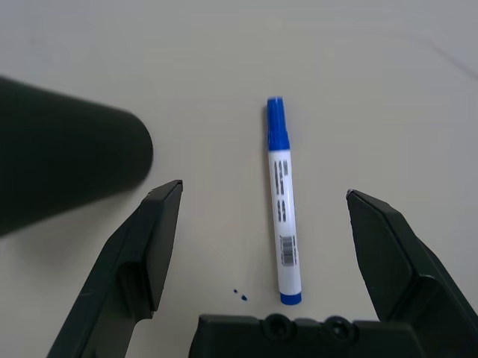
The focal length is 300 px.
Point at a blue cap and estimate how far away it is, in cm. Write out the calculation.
Position in the image: (278, 138)
Endpoints: (275, 97), (279, 149)
Size in pixels = √((279 - 275)² + (149 - 97)²) = 52 px
Actual size ≈ 3.3 cm
Distance = focal length · actual size / size in pixels = 300 · 3.3 / 52 = 19.0 cm
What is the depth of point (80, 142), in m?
0.139
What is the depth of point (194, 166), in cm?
21.3
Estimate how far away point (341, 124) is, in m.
0.184
